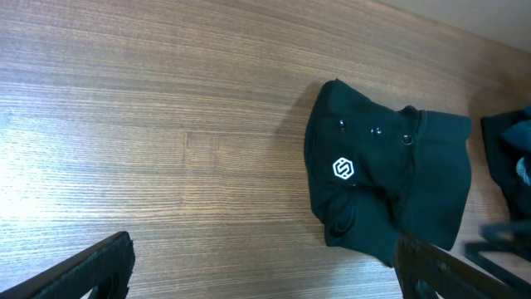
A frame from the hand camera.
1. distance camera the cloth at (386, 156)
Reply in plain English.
I'd say 30.9 cm.
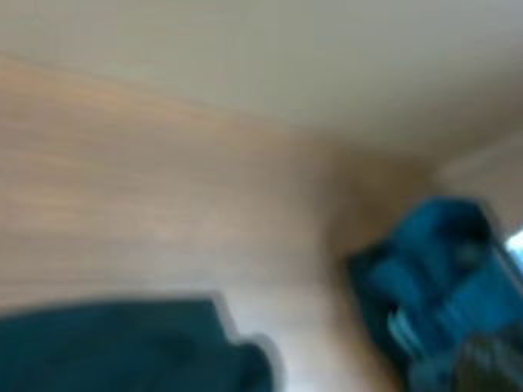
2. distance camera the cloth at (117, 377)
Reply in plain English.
I'd say 38.4 cm.
